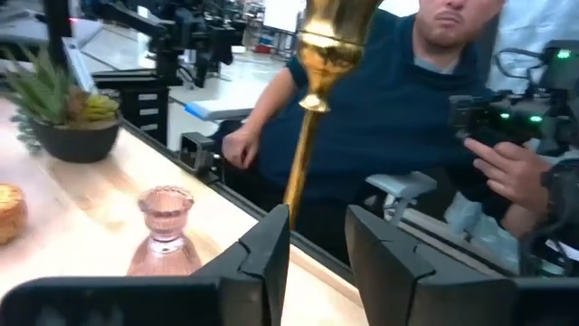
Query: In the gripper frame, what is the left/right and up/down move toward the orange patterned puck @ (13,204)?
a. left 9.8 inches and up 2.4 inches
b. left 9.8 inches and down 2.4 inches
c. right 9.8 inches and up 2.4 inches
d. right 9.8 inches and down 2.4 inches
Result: b
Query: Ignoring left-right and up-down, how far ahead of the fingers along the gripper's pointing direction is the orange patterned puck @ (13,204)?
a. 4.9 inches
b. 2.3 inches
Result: a
